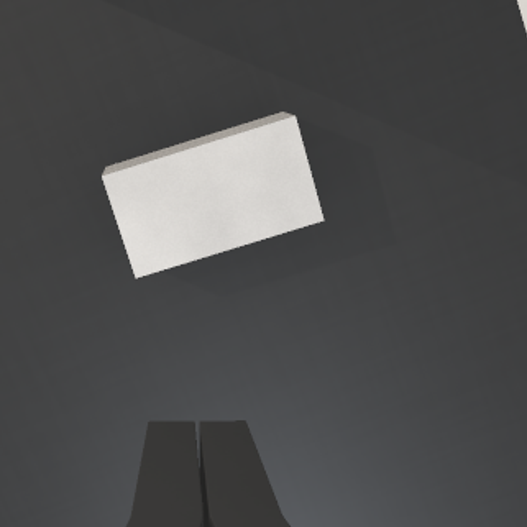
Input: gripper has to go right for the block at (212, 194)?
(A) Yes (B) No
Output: (A) Yes
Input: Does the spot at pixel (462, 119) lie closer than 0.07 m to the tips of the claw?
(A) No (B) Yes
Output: (A) No
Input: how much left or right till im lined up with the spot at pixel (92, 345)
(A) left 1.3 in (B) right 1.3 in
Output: (A) left 1.3 in
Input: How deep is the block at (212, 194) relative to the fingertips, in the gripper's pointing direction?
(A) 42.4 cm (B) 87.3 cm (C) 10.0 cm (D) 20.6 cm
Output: (C) 10.0 cm
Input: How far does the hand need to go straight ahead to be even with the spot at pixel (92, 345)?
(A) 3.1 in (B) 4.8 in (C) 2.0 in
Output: (B) 4.8 in
